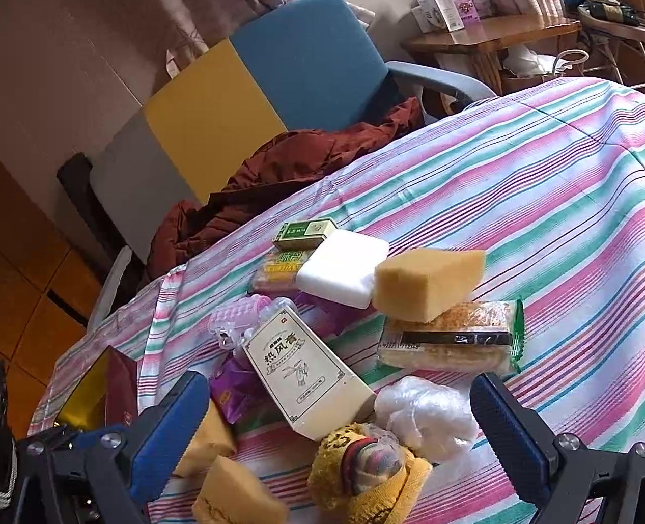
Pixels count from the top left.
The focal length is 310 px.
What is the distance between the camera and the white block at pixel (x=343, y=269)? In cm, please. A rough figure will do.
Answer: 24
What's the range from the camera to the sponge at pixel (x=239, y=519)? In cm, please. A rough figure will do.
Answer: 15
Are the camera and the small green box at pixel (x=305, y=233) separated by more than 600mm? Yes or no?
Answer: No.
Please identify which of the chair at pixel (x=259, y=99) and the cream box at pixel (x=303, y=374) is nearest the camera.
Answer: cream box
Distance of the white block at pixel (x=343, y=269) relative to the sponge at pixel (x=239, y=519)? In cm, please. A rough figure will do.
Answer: 20
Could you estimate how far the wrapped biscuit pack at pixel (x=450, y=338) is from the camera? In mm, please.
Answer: 190
